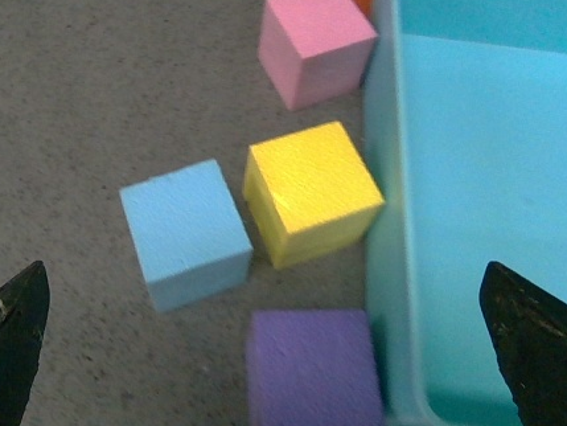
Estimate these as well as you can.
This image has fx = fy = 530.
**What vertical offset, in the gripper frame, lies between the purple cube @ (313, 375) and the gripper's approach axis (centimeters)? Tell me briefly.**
Shift 14.3 centimeters down to line up.

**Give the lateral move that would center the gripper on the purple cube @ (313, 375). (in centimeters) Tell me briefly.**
My estimate is 4.0 centimeters right.

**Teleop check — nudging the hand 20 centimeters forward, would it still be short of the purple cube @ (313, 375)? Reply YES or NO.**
NO

